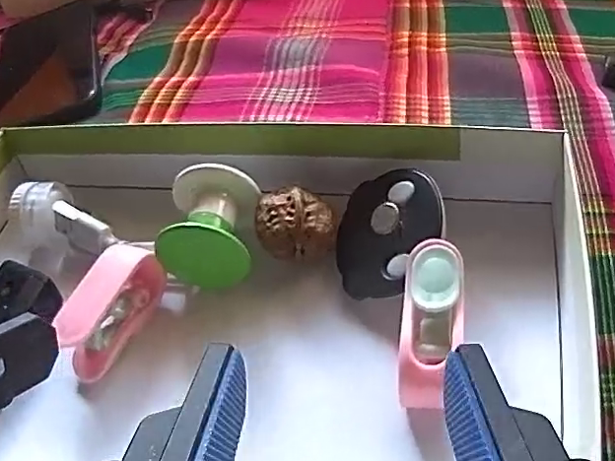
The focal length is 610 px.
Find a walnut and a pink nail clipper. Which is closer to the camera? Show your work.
Walnut: pixel (295, 221), depth ≈ 19.9 cm
Pink nail clipper: pixel (430, 322), depth ≈ 16.6 cm
Compare the depths: 16.6 < 19.9
Closer to the camera: pink nail clipper
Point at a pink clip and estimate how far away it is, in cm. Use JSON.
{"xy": [109, 312], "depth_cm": 18.8}
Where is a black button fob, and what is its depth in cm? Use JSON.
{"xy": [393, 229], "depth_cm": 18.9}
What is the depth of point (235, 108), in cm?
28.7
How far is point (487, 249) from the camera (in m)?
0.208
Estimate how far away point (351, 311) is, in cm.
19.8
